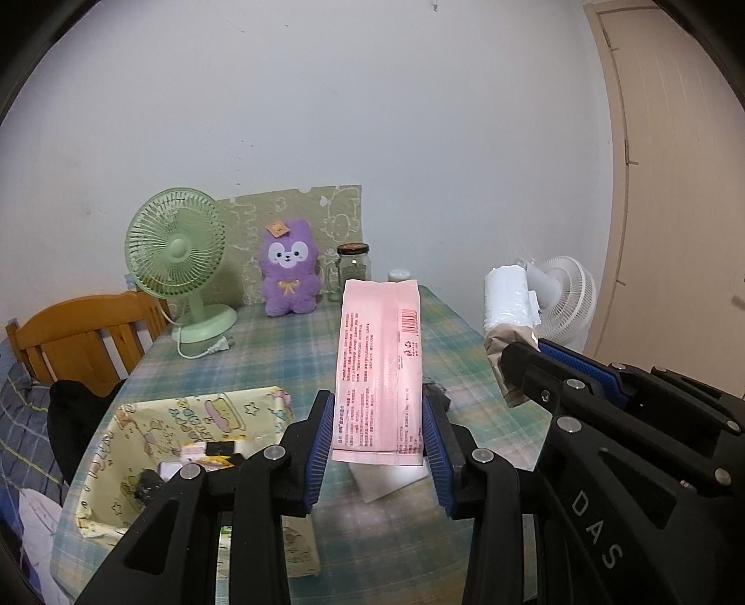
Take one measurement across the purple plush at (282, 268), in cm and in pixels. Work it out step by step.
Physical size ≈ 12.9 cm
Endpoints: (261, 270), (317, 265)
Apparent size = √((317 − 261)² + (270 − 265)²) = 56 px
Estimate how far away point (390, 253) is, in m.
0.747
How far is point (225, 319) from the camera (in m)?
0.595
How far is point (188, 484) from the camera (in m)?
0.057
